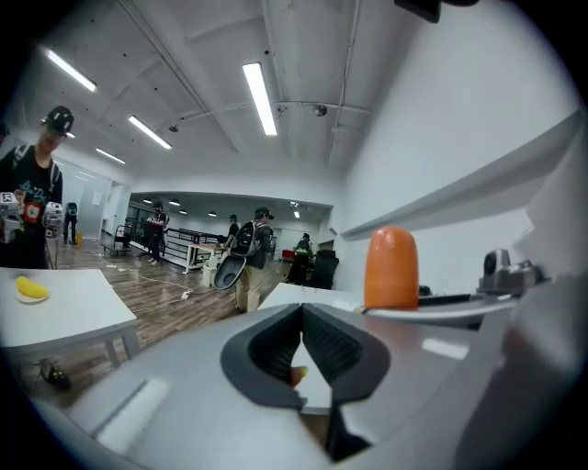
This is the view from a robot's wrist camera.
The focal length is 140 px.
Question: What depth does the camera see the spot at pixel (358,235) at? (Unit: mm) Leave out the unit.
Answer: 2136

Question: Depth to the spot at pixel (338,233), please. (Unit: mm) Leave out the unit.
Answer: 2871

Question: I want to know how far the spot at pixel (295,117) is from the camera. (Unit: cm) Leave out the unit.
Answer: 196.6

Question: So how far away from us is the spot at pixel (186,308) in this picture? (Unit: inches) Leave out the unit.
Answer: 54.7

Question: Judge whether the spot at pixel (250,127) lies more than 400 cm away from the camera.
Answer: no

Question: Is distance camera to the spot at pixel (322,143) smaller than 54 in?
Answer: no

